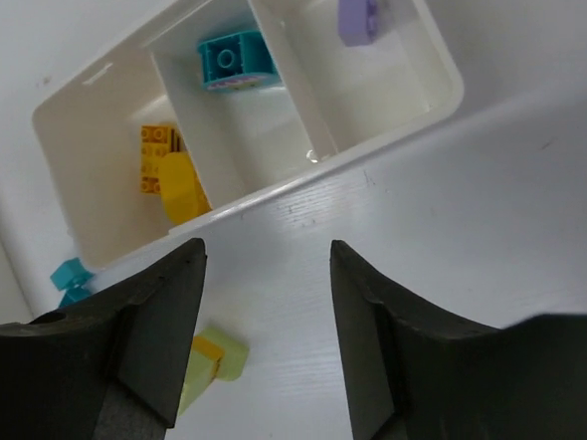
1. Sideways move to line up with the wide white plastic tray at 344,102, please. (Unit: centimetres) Use signs: + is right.
+5.4
2. how much do we shift the wrist sideways to center the fingers on the teal plastic brick at 70,275
(Unit: centimetres) Positive means right.
-21.1
3. Tell me which way, left or right, the TCP should go for the purple brick at 357,22.
right
4. Give the depth of the wide white plastic tray at 344,102 relative to the camera. (Unit: centimetres)
30.3
5. How far forward must the end effector still travel before its fingertips draw level with the teal plastic brick at 70,275? (Unit: centimetres)
11.2
